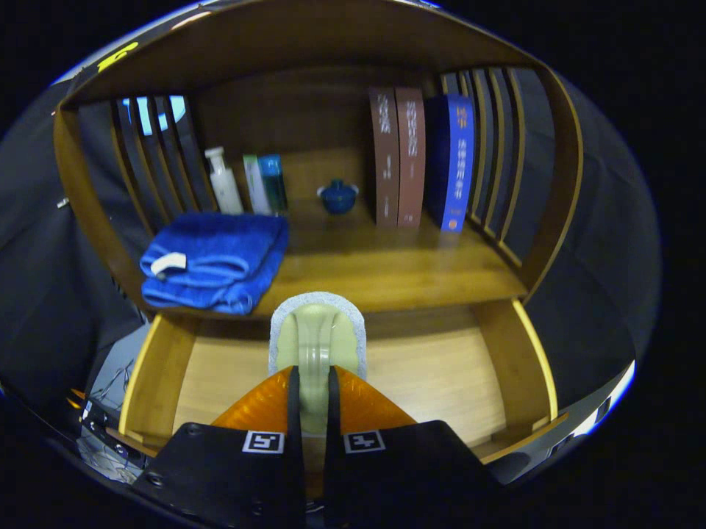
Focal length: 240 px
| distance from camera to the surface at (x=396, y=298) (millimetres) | 266 |
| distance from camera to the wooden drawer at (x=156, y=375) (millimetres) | 210 |
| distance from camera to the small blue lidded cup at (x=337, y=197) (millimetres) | 399 |
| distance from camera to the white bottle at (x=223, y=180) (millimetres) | 356 |
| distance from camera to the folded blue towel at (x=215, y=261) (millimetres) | 239 |
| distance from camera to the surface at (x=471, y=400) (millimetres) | 257 |
